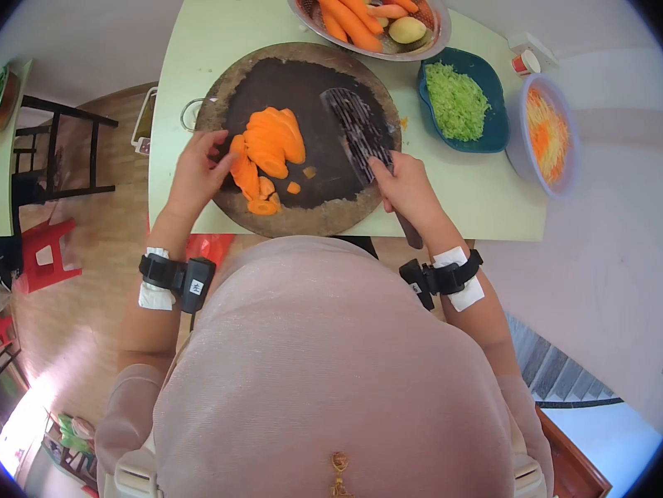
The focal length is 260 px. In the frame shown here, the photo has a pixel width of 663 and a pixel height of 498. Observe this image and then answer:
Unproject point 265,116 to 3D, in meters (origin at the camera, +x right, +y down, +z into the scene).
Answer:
(-0.097, -0.197, 0.336)

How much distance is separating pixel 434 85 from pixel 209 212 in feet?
1.60

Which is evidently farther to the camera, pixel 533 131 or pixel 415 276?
pixel 533 131

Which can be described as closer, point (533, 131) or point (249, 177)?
point (249, 177)

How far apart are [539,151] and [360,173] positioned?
1.477 feet

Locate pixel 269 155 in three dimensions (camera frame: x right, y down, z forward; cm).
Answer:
(-9.1, -13.8, 35.2)

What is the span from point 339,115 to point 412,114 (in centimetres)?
17.9

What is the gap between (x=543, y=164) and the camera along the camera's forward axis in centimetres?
42.5

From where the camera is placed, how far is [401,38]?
35.5 centimetres

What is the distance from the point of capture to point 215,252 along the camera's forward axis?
97.4 cm

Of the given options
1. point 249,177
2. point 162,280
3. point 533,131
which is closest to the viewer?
point 162,280

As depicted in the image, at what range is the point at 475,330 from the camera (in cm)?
26.0

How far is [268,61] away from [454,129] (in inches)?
14.70

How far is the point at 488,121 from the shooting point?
1.391 ft

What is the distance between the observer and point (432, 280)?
1.043ft

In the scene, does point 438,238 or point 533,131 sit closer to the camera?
point 438,238

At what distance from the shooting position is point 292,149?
359 mm

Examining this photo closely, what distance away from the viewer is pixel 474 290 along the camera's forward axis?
0.896 ft

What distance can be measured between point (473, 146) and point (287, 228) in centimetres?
42.3

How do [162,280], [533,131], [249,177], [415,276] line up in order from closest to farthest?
[162,280]
[415,276]
[249,177]
[533,131]

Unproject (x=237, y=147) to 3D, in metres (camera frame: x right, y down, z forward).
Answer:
(-0.140, -0.152, 0.340)

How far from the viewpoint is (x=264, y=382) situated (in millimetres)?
134

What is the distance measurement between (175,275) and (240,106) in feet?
0.89
